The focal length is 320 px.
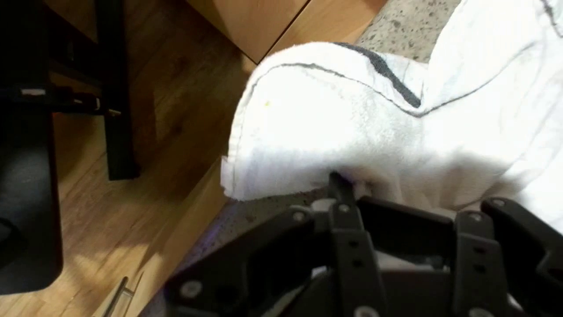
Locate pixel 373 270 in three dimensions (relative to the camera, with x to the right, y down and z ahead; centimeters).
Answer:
(2.4, 3.0, 8.6)

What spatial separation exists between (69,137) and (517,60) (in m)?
1.19

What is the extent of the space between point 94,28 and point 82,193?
0.54 m

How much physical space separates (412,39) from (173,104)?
96.1 cm

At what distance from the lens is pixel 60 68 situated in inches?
23.42

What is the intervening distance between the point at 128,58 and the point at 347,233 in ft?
3.82

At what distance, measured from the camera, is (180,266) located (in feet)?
0.96

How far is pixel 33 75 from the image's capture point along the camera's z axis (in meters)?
0.32

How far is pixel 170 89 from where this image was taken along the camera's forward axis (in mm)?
1115

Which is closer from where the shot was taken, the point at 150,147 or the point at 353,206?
the point at 353,206

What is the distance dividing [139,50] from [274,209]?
3.292 feet

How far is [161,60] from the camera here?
3.612ft

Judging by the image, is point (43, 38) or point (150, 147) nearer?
point (43, 38)

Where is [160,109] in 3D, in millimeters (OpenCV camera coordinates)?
(-424, -170, 1111)

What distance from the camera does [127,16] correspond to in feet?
3.49

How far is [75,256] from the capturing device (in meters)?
1.10

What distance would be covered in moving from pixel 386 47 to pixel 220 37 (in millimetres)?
962

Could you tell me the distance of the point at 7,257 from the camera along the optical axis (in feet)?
1.07

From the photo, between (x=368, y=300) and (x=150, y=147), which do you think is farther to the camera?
(x=150, y=147)

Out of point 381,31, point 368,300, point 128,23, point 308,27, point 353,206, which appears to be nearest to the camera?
point 368,300

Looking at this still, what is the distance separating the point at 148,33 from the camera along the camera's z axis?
1.08m

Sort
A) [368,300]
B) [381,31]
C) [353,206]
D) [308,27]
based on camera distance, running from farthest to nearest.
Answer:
[308,27]
[381,31]
[353,206]
[368,300]

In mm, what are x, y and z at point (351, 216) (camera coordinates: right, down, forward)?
(25, 22, 120)
